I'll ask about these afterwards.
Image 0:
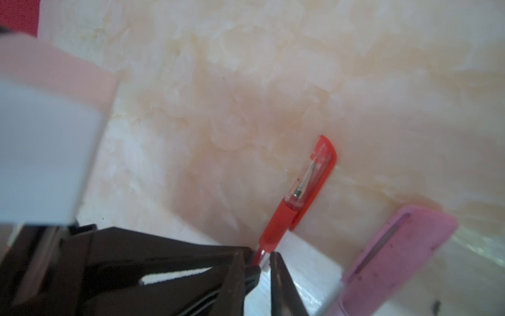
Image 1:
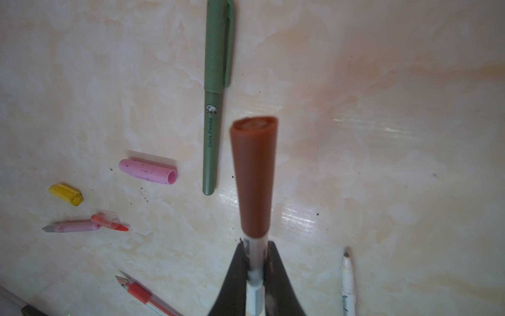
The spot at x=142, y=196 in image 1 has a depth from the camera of 0.188 metres.
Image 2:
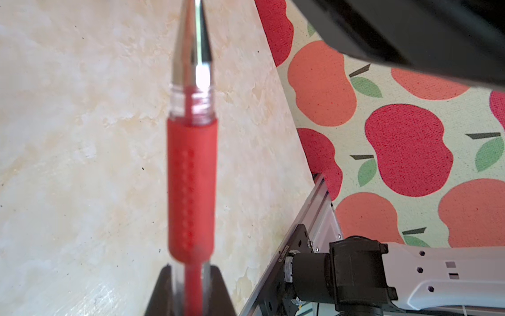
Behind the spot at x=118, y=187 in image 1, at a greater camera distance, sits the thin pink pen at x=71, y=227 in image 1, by 0.034 metres.
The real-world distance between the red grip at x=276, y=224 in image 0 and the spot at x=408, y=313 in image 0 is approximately 0.068 metres.
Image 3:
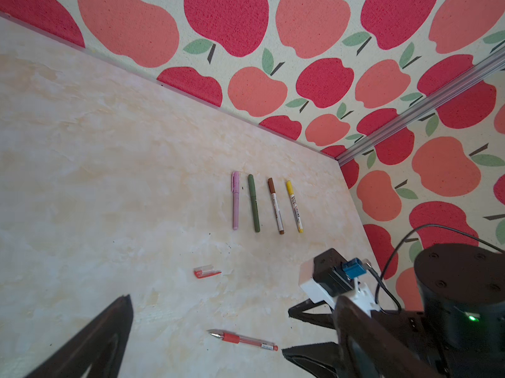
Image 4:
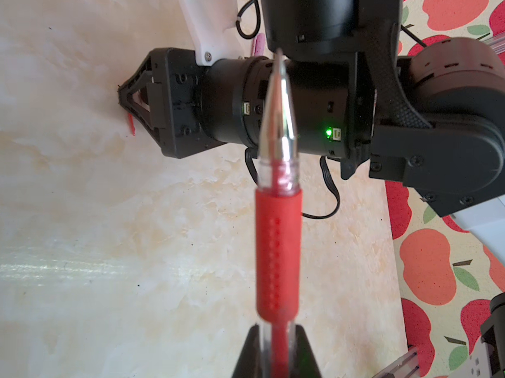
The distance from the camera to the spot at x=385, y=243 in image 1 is 0.129 metres.
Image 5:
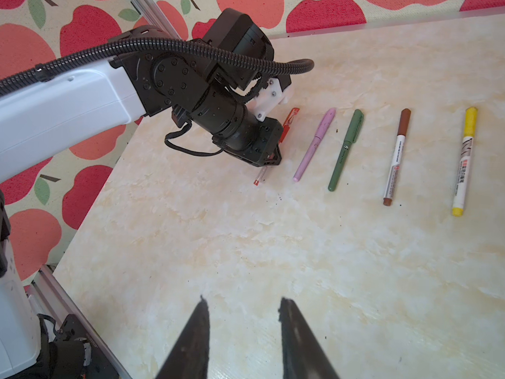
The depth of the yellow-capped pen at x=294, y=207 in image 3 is 0.597 metres.
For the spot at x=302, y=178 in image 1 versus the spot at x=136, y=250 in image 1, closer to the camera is the spot at x=302, y=178 in image 1.
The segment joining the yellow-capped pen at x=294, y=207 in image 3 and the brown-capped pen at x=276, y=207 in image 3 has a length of 0.075 metres.
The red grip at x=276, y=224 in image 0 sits 0.110 metres from the camera.
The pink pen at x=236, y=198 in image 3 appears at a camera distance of 0.474 metres.
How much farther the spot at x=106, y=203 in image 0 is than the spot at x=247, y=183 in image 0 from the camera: 0.097 metres.
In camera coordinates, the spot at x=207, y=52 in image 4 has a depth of 0.195 metres.
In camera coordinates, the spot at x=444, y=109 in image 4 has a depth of 0.119 metres.
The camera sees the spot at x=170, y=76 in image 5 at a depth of 0.230 metres.
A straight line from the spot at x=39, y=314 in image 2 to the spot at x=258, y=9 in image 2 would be 0.707 metres long.
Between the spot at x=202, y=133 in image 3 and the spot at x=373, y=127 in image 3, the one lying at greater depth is the spot at x=373, y=127 in image 3.
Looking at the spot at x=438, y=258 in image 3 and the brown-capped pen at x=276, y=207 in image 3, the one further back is the brown-capped pen at x=276, y=207 in image 3.
